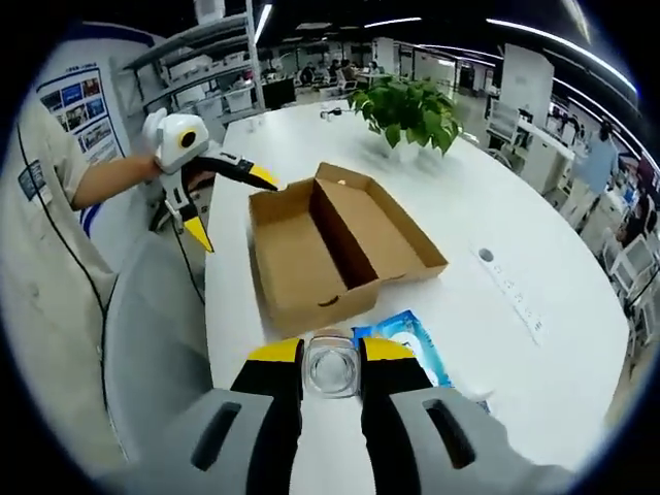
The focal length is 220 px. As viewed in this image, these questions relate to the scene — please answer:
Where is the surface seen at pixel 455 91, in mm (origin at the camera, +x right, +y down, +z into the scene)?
(3263, -4013, 3962)

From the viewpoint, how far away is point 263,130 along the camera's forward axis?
1060mm

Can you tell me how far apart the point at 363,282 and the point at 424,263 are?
0.460 feet

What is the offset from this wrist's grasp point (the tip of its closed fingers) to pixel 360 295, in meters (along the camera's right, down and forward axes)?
(0.029, 0.016, 0.165)

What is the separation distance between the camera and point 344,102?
1424 mm

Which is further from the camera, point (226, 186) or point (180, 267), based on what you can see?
point (226, 186)

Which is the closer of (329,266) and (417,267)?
(417,267)

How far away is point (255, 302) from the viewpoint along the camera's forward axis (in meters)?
0.37

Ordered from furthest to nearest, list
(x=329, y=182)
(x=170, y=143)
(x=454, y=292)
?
(x=329, y=182)
(x=454, y=292)
(x=170, y=143)

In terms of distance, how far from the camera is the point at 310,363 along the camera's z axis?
0.298ft

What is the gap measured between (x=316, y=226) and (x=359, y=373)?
0.42 meters

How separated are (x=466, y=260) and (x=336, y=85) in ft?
19.49

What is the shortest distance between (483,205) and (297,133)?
2.837 ft

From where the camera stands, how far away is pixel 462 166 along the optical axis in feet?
2.24

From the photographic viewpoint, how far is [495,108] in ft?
6.29

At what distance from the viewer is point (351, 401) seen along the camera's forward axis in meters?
0.25

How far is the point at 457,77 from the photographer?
3671 mm

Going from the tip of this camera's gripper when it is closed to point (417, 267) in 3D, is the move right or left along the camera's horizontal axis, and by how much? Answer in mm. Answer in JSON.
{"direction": "right", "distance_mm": 141}

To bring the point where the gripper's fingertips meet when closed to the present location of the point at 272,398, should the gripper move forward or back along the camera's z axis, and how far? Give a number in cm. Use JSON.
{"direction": "back", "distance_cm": 7.2}

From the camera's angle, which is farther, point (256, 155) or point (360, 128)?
point (360, 128)

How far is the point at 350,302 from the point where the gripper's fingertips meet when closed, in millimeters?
172

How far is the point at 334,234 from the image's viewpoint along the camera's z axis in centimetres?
42.4

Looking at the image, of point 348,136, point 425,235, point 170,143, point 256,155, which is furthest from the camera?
point 348,136

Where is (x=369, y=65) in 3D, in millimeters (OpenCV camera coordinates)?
(1080, -4995, 4502)

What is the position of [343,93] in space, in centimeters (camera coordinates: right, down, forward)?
(32.0, -375.5, 448.2)

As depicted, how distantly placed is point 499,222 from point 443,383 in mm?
479

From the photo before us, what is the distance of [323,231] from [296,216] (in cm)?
8.9
